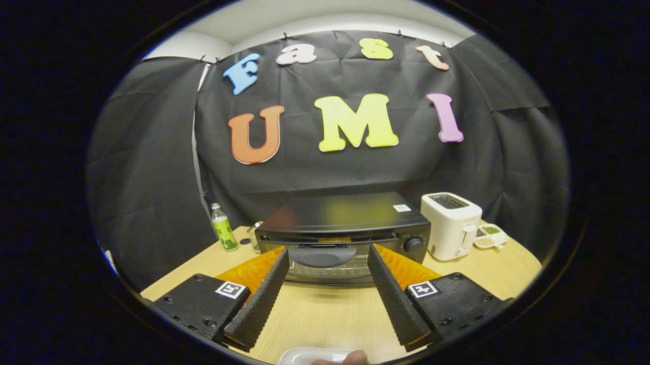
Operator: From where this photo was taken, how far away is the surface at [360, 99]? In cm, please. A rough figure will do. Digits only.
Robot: 63
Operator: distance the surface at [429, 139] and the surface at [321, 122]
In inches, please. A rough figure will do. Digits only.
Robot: 19
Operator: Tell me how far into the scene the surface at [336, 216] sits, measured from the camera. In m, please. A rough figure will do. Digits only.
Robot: 0.33
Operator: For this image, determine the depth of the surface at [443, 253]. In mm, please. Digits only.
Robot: 312
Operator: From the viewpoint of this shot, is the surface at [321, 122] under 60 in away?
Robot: yes
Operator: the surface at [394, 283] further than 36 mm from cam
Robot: yes
